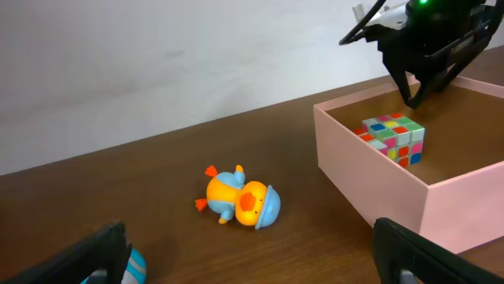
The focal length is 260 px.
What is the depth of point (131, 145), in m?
0.592
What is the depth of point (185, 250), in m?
0.305
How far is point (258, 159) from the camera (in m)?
0.440
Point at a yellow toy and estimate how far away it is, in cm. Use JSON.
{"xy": [249, 201], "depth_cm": 29.1}
